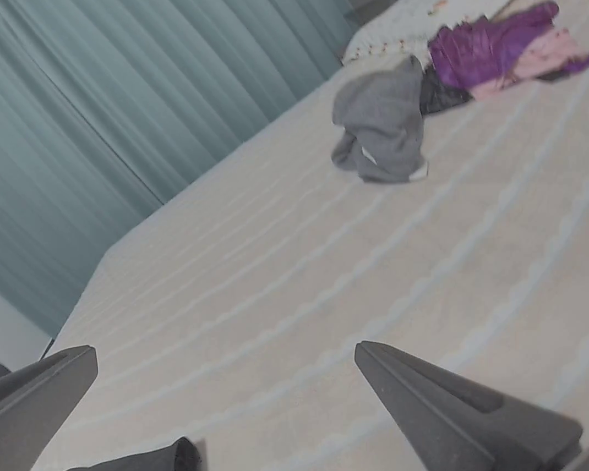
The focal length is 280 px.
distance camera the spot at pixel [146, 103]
About 125.3 cm
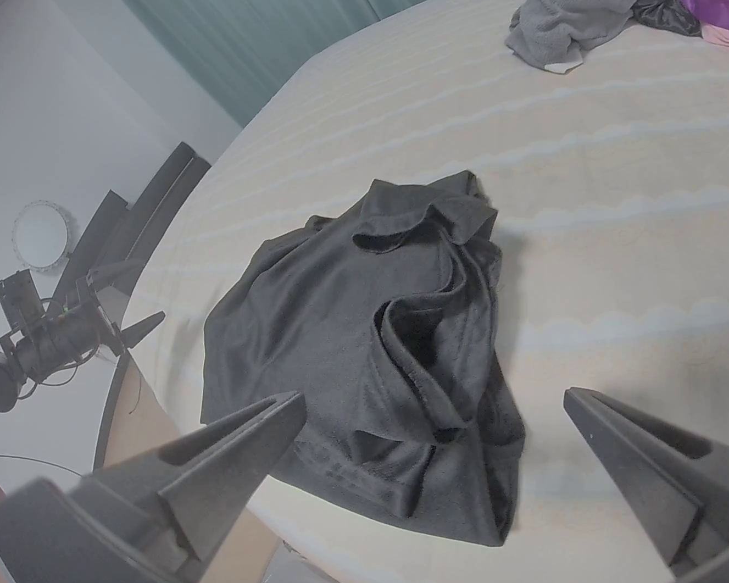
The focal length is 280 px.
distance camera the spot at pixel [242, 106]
About 201.4 cm
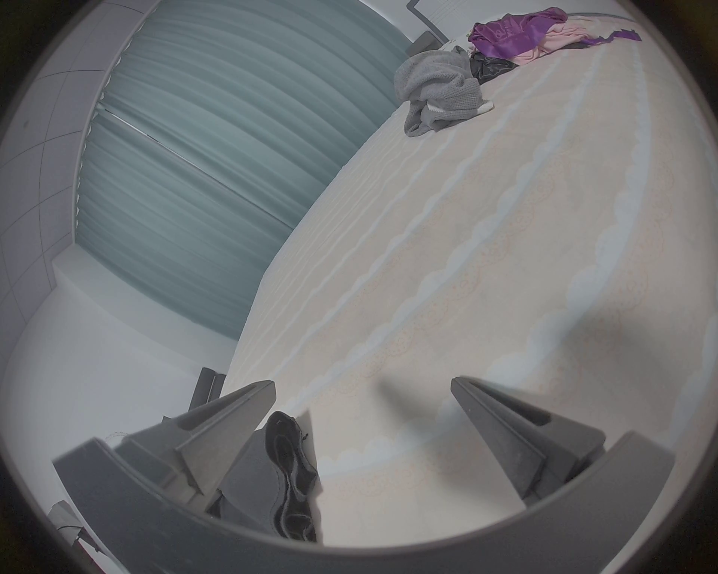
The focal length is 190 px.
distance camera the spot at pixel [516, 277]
About 8.8 cm
